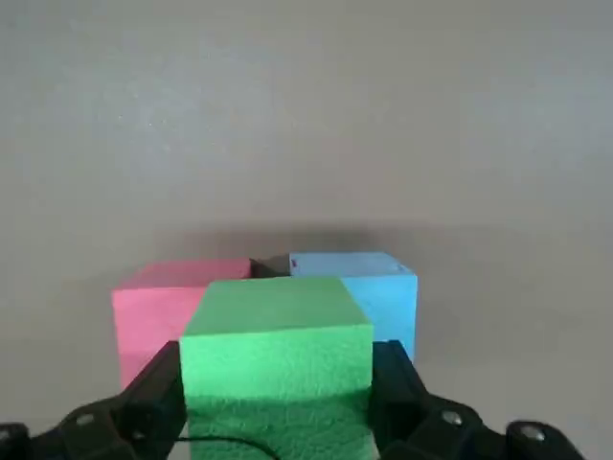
Between the surface at 554,277 and the surface at 160,410, how far is it? A rough figure will do. Reply in plain English.
Just about 26 centimeters.
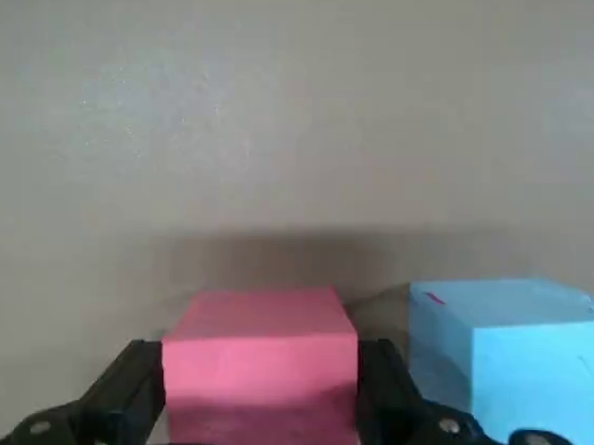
Between the red cube at pixel 262,378 and the blue cube at pixel 526,350, how far is it? A rough figure will do. Reply in plain English.
Just about 8 centimeters.
